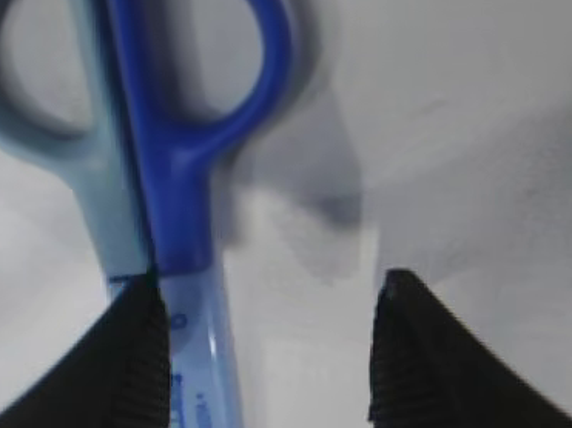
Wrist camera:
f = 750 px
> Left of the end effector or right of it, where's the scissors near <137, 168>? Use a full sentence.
Relative to the gripper, the scissors near <137, 168> is on the left.
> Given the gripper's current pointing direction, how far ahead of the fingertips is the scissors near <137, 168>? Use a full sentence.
Moving straight along its axis, the tool tip reaches the level of the scissors near <137, 168> after 0.8 centimetres.
